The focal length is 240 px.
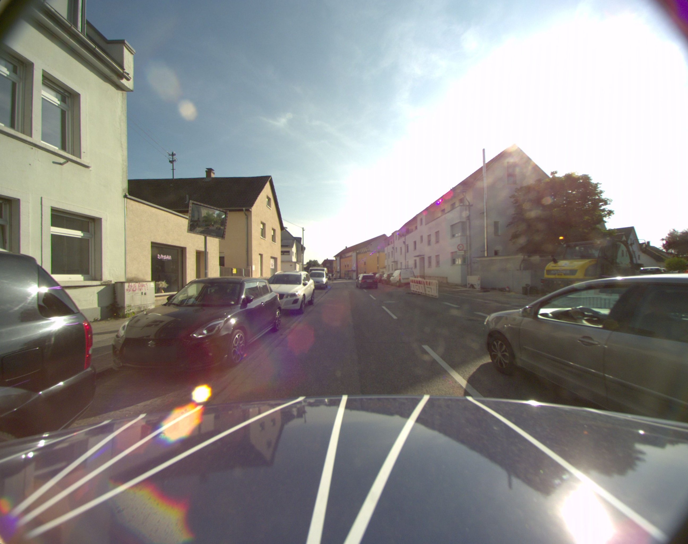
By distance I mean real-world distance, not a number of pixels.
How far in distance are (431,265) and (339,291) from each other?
46.3ft

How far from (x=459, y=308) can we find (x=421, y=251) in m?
23.4

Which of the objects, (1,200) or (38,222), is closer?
(1,200)

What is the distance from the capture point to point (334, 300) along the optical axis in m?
14.6

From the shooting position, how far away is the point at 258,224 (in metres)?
18.9

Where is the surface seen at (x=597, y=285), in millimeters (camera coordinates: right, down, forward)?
(9126, 377, 8742)

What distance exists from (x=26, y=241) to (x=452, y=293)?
17819mm

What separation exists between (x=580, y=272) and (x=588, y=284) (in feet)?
1.56

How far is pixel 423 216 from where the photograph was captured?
106 ft

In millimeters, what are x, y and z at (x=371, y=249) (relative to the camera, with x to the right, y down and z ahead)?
(7392, -7153, 68568)

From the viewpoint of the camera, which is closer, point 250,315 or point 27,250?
point 250,315

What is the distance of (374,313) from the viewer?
10.3m

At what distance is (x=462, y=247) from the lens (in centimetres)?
2094

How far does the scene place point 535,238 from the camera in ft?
66.4

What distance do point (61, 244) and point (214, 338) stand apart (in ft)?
25.8

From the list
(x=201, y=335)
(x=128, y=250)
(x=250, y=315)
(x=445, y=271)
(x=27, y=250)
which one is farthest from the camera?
(x=445, y=271)

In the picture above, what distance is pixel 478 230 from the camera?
22867 mm

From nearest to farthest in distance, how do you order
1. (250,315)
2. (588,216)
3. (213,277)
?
(250,315)
(213,277)
(588,216)

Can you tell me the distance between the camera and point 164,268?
1285cm

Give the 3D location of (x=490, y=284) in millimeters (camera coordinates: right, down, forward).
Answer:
(10802, 724, 17943)

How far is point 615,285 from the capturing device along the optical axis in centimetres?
914

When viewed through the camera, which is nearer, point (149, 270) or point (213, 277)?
point (149, 270)

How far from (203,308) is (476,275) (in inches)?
796
